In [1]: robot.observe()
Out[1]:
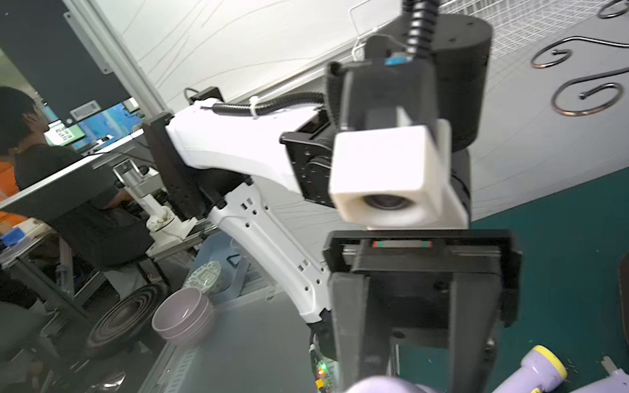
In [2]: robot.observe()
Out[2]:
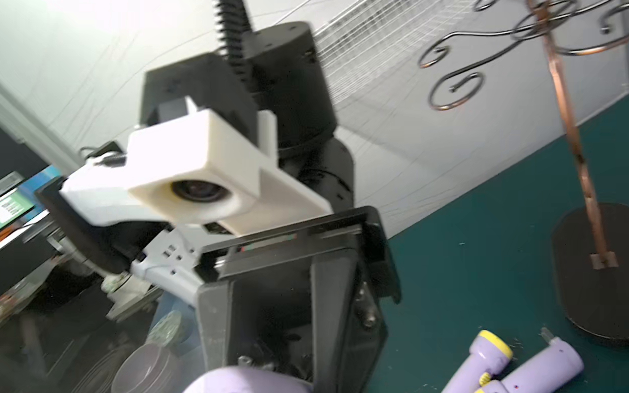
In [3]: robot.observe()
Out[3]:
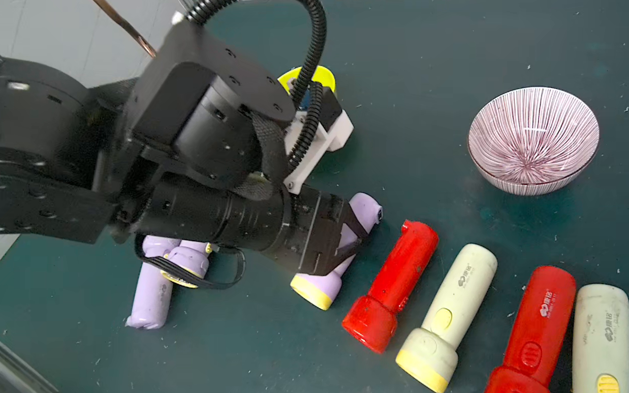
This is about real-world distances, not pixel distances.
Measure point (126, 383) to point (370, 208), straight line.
Approximately 33.7 cm.
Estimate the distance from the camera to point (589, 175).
Approximately 31.0 cm.
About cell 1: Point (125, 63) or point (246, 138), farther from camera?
Point (125, 63).
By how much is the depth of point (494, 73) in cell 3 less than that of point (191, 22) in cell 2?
22.3 cm.
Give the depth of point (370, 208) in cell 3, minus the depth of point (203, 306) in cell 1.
-47.4 cm.
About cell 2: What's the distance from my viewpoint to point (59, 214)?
Approximately 38.6 cm.
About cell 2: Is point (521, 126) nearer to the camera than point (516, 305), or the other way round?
Point (516, 305).
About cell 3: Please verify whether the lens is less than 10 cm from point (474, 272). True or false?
False.
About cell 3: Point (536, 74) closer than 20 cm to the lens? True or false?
False.
